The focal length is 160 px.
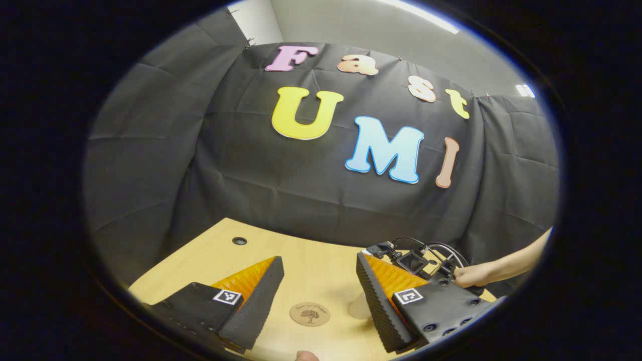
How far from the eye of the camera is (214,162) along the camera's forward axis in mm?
752

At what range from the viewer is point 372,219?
30.57 inches

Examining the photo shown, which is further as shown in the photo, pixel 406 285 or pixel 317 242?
pixel 317 242

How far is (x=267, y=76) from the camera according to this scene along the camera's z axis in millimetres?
752

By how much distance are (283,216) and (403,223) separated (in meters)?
0.638

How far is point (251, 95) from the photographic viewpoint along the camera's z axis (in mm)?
744

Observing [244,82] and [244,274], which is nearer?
[244,274]

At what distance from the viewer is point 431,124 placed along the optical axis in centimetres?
75.8

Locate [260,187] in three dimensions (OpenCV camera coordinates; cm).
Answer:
(-31.9, 2.3, 77.5)

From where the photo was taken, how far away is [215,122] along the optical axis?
739mm

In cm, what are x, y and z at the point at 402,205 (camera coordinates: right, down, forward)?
(41.9, 13.2, 76.8)

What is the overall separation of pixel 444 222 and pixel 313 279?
0.853 meters

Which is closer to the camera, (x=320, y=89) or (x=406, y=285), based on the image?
(x=406, y=285)

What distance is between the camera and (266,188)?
2.548 ft

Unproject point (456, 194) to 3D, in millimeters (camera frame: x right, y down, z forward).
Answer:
(834, 74, 747)

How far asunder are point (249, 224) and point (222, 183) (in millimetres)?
292

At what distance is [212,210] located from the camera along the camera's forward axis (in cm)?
76.9

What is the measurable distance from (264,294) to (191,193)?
1.012 metres

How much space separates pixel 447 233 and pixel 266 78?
161.7 cm

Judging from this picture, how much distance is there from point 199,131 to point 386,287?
1128mm

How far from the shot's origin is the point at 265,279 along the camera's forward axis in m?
0.097
